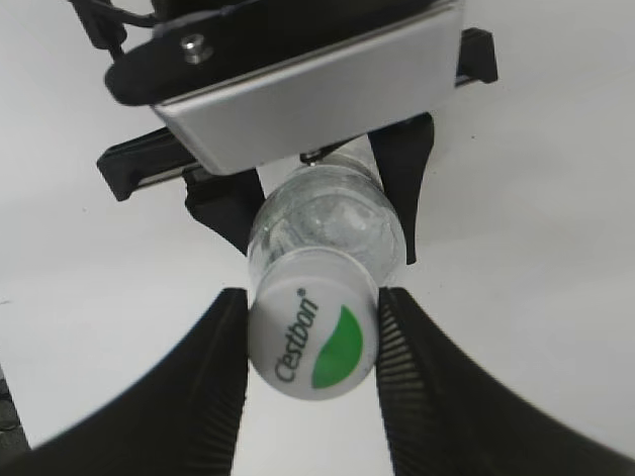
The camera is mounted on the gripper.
**Estimate the true distance between the cap at (311, 339) and the spot at (181, 390).**
~1.8 inches

**The cap at (311, 339) — depth?**
~4.7 inches

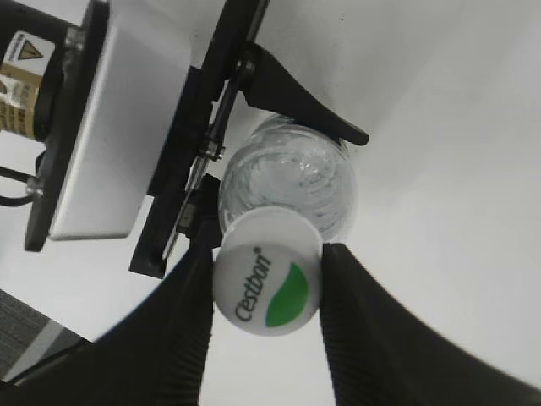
**Estimate the true distance between the white cap at (268, 283) and the spot at (90, 122).**
~2.5 inches

**The spot at (90, 122) — depth?**
~4.3 inches

